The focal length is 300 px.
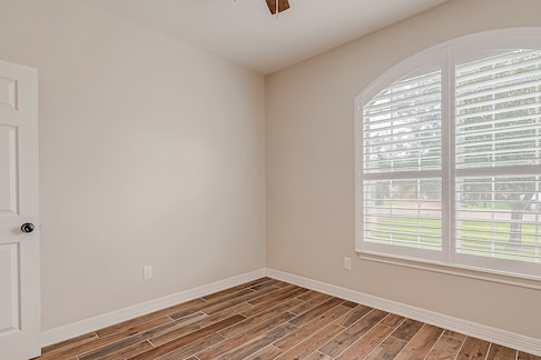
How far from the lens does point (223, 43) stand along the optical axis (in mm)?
3268

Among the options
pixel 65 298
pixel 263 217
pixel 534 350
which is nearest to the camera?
pixel 534 350

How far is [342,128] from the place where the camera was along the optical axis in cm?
324

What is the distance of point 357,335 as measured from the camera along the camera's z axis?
2379mm

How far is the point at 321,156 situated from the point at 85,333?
2800mm

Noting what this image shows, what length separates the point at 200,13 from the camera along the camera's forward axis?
271cm

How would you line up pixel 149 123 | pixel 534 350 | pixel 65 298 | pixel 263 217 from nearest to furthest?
pixel 534 350, pixel 65 298, pixel 149 123, pixel 263 217

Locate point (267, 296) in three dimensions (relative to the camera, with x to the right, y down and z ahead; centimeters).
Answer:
(-3, 130, 327)

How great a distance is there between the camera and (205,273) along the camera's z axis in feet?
11.1

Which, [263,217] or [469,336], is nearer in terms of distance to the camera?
[469,336]

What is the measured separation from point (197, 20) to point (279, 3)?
3.25ft

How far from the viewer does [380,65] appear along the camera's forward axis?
2.95 m

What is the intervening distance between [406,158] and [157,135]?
2.39 m

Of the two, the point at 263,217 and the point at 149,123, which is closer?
the point at 149,123

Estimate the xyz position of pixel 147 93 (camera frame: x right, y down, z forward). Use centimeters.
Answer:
(-118, -82, 295)

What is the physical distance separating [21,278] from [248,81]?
3.04 metres

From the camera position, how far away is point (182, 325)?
8.54 feet

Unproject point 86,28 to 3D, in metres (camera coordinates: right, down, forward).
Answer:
(-1.54, -1.27, 2.61)

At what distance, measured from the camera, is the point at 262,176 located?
13.4 feet

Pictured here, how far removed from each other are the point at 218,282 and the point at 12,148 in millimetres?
2294

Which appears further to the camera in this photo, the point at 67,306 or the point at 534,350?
the point at 67,306

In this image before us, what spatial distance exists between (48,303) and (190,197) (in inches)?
59.2

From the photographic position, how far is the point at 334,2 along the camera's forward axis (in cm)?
254
